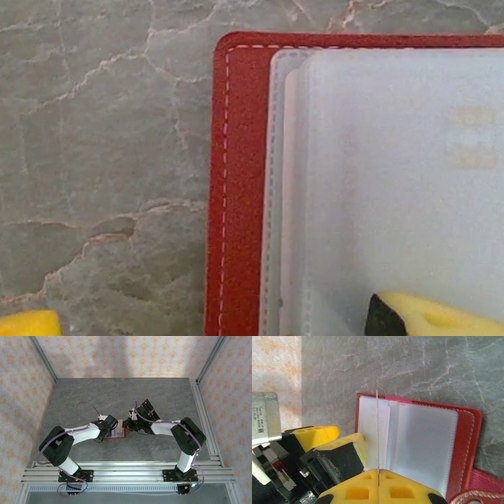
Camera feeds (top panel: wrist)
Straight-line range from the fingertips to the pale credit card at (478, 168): 55 mm.
